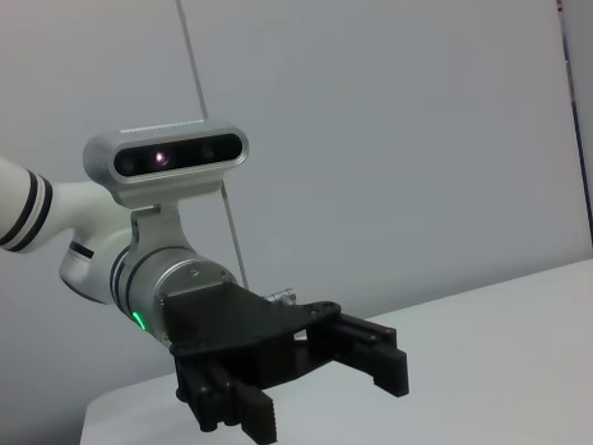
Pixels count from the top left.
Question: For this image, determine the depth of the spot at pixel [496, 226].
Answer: 96.6 cm

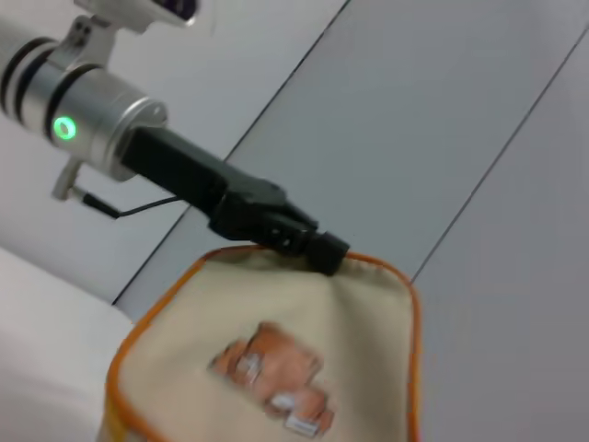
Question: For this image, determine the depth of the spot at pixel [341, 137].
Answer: 92.2 cm

